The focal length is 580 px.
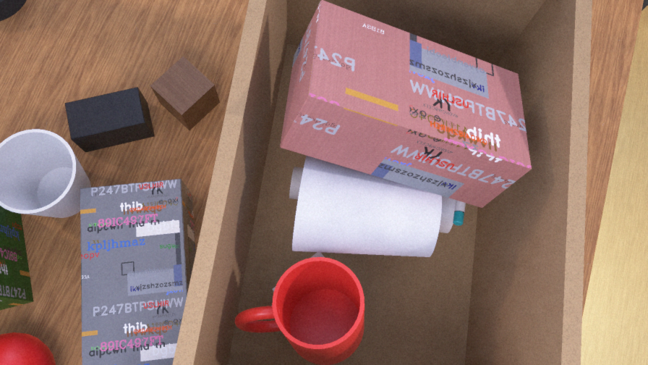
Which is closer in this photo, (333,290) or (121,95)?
(333,290)

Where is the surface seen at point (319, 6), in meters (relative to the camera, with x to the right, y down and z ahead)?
(-0.003, -0.130, 0.431)

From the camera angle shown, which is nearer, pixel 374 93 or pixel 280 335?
pixel 374 93

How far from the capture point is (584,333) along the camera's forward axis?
150.4cm

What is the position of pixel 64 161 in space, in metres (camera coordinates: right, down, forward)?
(-0.269, -0.021, 0.602)

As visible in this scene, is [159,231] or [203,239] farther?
[159,231]

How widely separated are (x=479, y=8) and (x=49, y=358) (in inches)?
20.20

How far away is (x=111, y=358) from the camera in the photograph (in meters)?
0.510

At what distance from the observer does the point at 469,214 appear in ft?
2.050

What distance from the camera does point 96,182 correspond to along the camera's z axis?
2.022 feet

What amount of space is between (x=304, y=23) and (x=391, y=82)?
0.235 metres

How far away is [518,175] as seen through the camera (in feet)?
1.422

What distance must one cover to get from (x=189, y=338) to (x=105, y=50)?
0.412 metres

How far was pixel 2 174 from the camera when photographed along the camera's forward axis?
552 mm

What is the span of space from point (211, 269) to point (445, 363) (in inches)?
12.12

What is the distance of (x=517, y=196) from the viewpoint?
0.509 m

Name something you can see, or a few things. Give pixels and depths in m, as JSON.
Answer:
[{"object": "cube", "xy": [186, 93], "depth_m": 0.598}, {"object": "cup", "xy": [40, 175], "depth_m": 0.606}, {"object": "mug", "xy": [314, 311], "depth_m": 0.527}, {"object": "box", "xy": [109, 119], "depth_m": 0.589}]

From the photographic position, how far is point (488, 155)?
41.6cm
